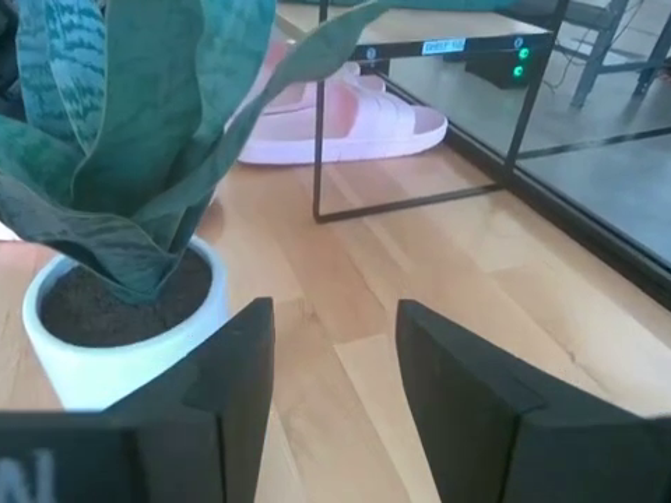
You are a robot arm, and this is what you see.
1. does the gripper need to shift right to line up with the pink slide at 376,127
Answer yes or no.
yes
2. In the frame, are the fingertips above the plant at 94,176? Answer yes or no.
no
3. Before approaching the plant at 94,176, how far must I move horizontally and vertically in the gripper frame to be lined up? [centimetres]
left by 8.0 centimetres / up by 2.5 centimetres
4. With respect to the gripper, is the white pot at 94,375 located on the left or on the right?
left
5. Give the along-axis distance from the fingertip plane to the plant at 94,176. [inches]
2.3 inches
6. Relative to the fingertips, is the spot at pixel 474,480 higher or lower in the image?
lower
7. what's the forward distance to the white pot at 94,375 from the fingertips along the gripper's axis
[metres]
0.072 metres
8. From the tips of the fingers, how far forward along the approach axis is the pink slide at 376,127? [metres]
0.400 metres
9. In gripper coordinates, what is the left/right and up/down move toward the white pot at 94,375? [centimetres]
left by 10.1 centimetres / down by 6.6 centimetres
